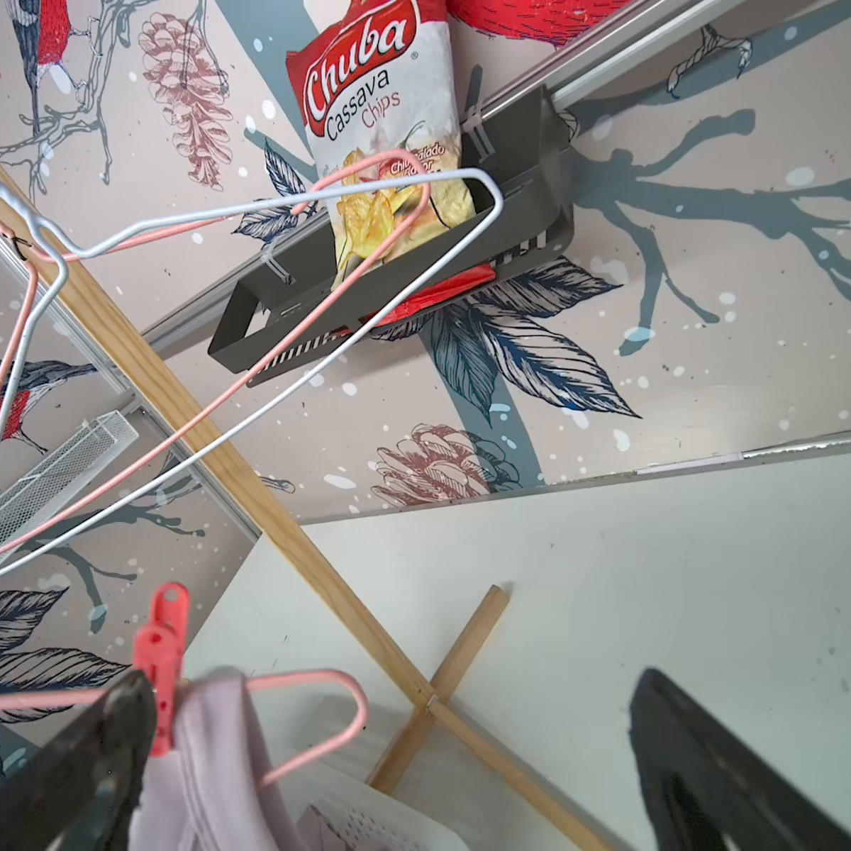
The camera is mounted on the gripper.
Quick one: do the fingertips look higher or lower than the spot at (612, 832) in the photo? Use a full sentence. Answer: The fingertips are higher in the photo.
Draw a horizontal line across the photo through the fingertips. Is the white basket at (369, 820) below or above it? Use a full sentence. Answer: In the photo, the white basket at (369, 820) is below the fingertips.
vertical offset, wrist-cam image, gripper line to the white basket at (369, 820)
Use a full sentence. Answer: The vertical component of the white basket at (369, 820)'s offset from the gripper axis, in the wrist image, is 318 millimetres down.
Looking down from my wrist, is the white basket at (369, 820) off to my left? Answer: Yes
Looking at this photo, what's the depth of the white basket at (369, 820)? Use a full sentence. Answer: Looking through the camera, the white basket at (369, 820) is about 355 millimetres away.
